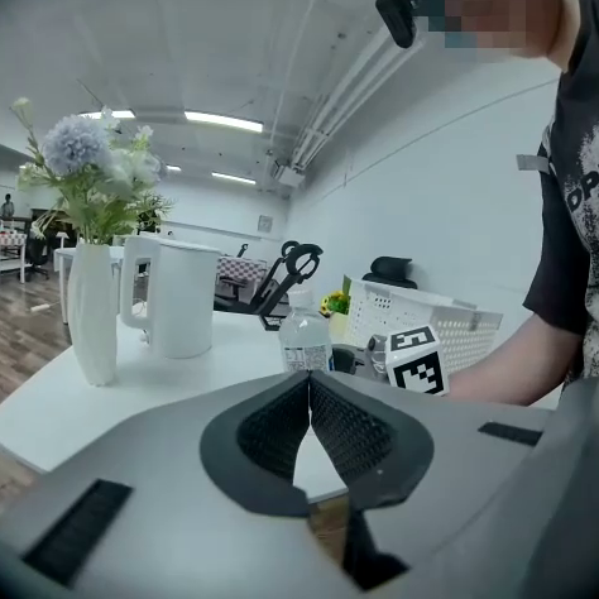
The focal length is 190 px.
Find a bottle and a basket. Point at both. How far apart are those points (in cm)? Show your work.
Bottle: pixel (303, 332), depth ≈ 22.7 cm
Basket: pixel (382, 310), depth ≈ 35.5 cm
Gap in the image plane ≈ 14.9 cm
Depth gap = 35.5 - 22.7 = 12.8 cm
Distance = sqrt(gap in the image plane^2 + depth gap^2) = sqrt(14.9^2 + 12.8^2) = 19.6 cm
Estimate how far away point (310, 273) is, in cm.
93.9
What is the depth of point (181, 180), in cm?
511.4
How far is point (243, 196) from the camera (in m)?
5.78
